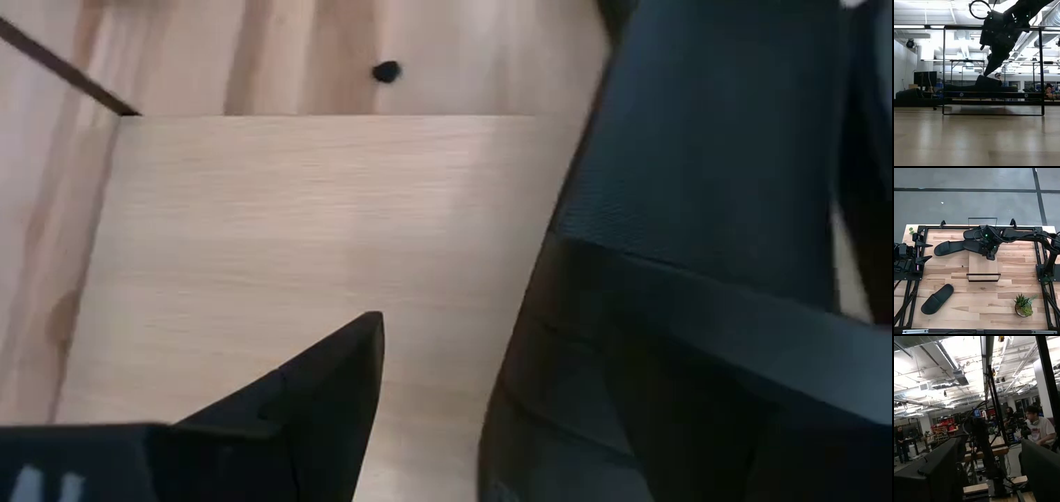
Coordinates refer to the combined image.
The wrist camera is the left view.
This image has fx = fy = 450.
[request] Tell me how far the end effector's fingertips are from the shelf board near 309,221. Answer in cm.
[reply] The fingertips are 11.0 centimeters from the shelf board near 309,221.
